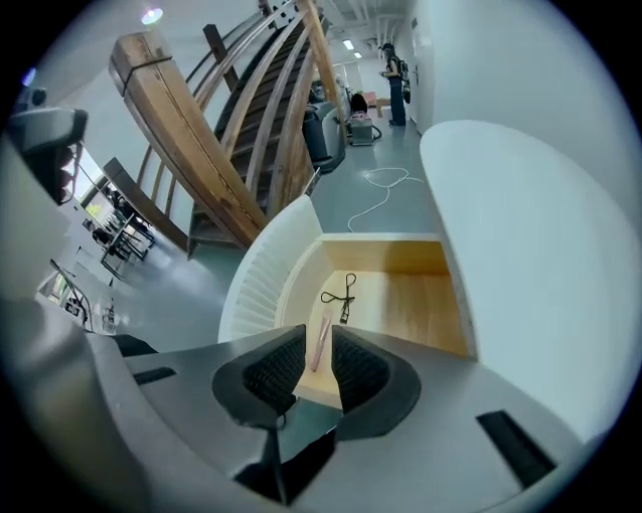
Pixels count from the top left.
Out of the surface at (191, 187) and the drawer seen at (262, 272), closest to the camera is the drawer seen at (262, 272).
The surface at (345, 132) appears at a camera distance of 178.9 cm.
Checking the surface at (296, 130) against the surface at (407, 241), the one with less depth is the surface at (407, 241).
